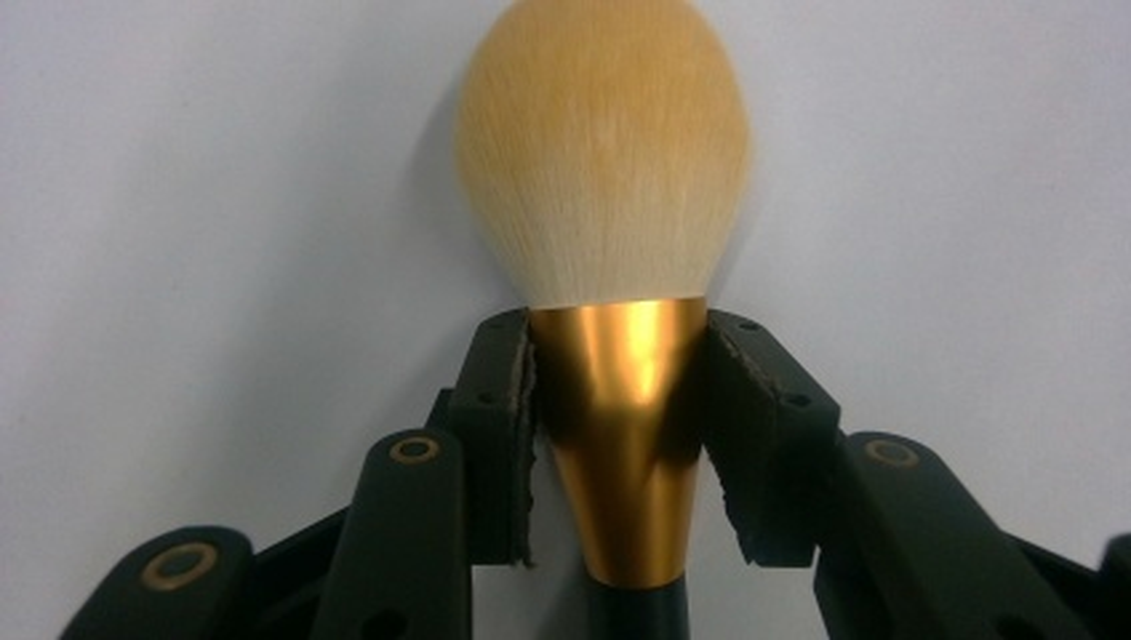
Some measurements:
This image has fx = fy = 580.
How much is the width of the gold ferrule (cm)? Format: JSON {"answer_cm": 2.1}
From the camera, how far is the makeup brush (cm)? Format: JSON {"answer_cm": 7.0}
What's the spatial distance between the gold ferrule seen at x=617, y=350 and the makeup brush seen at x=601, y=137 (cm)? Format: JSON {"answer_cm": 2.8}
